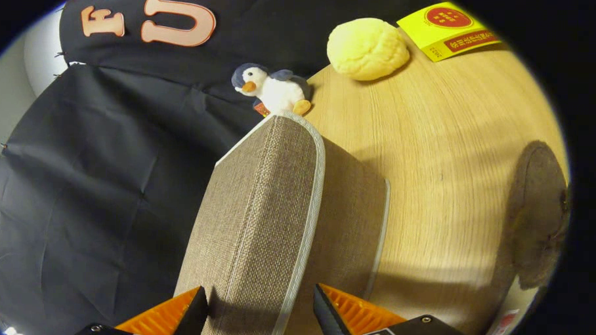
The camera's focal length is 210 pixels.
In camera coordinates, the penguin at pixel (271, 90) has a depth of 0.525 m.
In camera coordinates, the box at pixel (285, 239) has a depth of 0.142 m.
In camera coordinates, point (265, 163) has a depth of 0.157 m.
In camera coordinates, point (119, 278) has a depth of 0.519 m.
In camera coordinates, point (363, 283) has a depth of 0.209 m.
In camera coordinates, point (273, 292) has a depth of 0.123 m.
